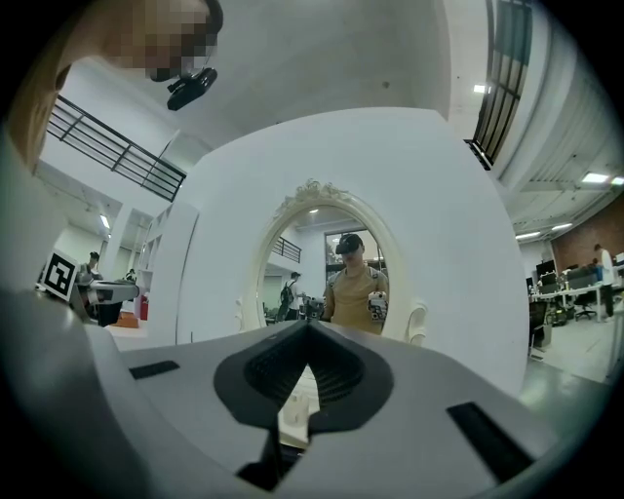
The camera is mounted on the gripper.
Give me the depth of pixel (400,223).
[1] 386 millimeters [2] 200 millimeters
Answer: 1
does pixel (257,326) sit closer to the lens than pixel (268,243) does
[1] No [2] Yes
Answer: 2
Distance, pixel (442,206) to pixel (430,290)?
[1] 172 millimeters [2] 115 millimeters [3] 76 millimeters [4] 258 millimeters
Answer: 4
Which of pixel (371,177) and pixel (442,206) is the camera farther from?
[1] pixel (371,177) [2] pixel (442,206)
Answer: 1
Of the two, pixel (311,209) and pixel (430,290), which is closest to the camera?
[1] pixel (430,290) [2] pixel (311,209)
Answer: 1
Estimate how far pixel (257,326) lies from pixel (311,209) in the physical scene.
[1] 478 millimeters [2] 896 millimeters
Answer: 1
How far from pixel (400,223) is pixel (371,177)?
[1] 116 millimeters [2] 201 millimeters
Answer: 2
